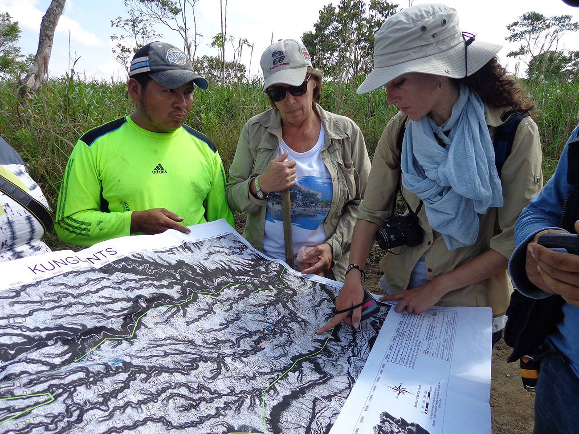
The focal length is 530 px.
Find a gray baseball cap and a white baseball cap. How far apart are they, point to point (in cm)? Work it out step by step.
Gray baseball cap: pixel (165, 66), depth ≈ 176.6 cm
White baseball cap: pixel (285, 63), depth ≈ 185.2 cm
Difference in the image plane ≈ 39.8 cm
Depth difference = 185.2 - 176.6 = 8.6 cm
Straight-line distance = sqrt(difference in the image plane^2 + depth difference^2) = sqrt(39.8^2 + 8.6^2) = 40.7 cm
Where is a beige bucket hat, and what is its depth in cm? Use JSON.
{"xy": [426, 46], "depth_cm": 135.5}
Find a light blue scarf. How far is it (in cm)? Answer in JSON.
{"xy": [453, 169], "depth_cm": 135.8}
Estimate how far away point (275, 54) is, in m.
1.866
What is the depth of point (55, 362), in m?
1.137
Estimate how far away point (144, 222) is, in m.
1.667
